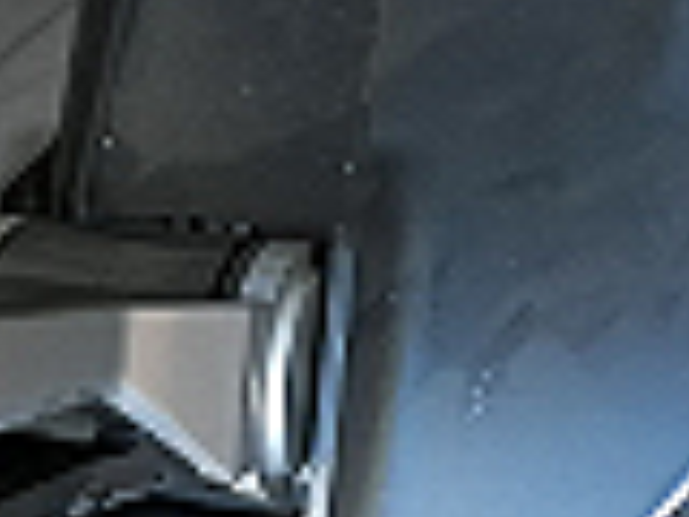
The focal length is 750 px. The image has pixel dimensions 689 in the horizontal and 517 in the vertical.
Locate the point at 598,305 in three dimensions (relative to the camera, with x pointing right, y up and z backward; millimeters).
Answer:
(125, -24, -378)

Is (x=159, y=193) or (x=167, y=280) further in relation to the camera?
(x=159, y=193)

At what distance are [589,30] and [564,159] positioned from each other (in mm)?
67

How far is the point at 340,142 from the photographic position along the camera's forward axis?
0.45 meters

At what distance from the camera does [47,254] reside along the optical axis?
1.179 feet

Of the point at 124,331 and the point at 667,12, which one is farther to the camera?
the point at 667,12

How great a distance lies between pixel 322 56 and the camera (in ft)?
1.51

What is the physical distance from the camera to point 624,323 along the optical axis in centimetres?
37.4

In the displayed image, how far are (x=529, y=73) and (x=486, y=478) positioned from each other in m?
0.21

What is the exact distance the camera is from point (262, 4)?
479 millimetres

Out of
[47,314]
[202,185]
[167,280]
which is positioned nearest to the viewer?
[47,314]

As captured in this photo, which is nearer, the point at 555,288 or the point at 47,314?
the point at 47,314

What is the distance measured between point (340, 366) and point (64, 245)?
148mm

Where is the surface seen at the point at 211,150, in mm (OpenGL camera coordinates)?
(-82, 66, -463)

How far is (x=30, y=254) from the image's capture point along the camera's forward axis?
0.36m

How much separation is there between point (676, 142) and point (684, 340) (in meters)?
0.10

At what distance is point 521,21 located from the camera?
405 millimetres

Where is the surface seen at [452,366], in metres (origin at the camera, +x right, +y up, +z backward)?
(0.055, -0.056, -0.390)

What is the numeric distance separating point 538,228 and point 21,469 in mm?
268

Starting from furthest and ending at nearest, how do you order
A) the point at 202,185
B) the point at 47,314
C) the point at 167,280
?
the point at 202,185 → the point at 167,280 → the point at 47,314

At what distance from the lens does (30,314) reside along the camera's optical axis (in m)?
0.20

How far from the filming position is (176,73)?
48.1cm

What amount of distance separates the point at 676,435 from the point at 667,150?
13.7 centimetres
